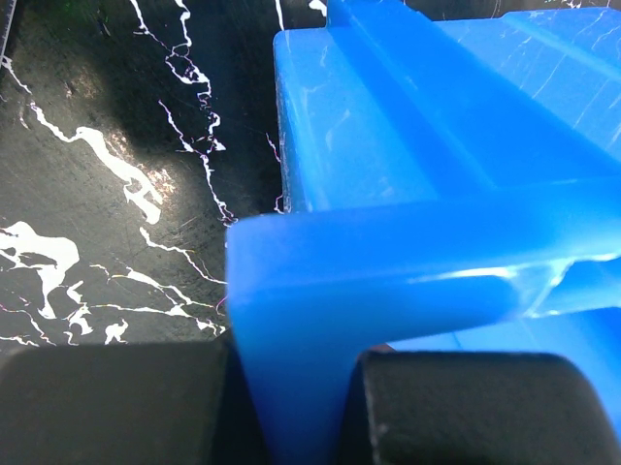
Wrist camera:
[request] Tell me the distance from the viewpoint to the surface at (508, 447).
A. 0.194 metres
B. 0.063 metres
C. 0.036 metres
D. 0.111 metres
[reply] C
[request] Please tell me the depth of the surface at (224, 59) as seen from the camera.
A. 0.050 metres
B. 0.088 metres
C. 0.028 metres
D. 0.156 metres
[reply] D
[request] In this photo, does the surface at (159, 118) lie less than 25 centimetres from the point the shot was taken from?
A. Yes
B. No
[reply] A
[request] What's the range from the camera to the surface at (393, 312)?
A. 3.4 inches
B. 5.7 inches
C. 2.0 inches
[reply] C
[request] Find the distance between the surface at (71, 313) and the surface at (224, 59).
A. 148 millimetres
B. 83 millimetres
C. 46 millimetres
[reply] A
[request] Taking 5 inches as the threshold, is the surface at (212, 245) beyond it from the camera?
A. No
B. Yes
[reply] B
